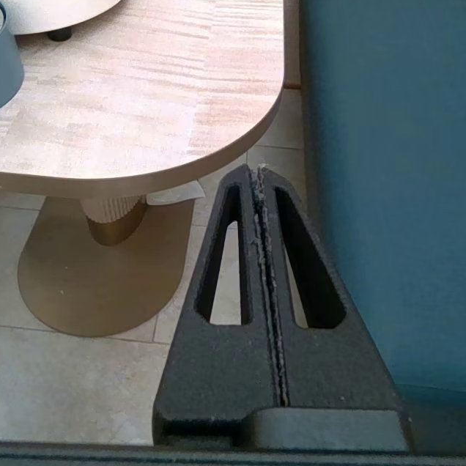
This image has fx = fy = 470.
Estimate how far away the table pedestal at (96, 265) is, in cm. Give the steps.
Real size ≈ 38.6 cm
Edges: (19, 260), (182, 271)
Size in pixels = √((182 − 19)² + (271 − 260)²) = 163 px
Depth = focal length × real size ÷ size in pixels = 470 × 38.6 ÷ 163 = 111.3 cm
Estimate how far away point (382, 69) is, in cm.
90.4
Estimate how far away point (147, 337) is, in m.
0.996
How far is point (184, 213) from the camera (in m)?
1.190
